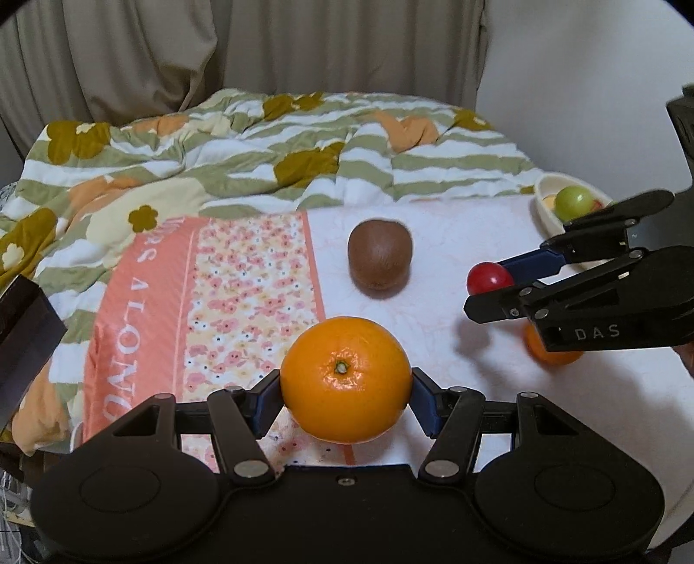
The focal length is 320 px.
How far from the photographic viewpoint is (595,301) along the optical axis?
0.343 feet

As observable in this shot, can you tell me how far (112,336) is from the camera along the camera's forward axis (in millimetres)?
206

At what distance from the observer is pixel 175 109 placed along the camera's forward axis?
3.262 ft

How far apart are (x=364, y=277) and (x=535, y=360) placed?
0.154m

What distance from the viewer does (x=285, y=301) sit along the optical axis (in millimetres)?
251

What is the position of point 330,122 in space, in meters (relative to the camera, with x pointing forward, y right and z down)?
(0.867, -0.050, -0.543)

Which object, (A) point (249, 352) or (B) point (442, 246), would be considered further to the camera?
(B) point (442, 246)

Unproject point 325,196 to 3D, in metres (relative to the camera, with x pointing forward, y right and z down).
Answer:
(0.566, -0.039, -0.193)

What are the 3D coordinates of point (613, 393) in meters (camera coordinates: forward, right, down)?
(0.205, 0.235, 0.080)

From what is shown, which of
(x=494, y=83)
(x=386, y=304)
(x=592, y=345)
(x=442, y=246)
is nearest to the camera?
(x=592, y=345)

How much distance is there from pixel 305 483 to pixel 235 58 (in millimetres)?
1395

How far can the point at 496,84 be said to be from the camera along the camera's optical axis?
101.0 cm

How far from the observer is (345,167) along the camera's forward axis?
622 millimetres

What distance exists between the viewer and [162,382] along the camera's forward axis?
20.1 centimetres

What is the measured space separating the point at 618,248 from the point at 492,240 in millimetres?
176

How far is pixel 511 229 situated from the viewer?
0.323 metres

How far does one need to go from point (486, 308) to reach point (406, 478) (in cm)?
13.6

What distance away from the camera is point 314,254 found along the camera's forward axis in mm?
283

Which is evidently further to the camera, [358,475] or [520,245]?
[520,245]

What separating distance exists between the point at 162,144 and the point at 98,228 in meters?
0.362

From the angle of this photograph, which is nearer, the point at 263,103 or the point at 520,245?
the point at 520,245

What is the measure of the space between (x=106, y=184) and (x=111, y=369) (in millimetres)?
686

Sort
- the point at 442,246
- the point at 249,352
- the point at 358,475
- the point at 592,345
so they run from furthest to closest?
1. the point at 442,246
2. the point at 249,352
3. the point at 592,345
4. the point at 358,475
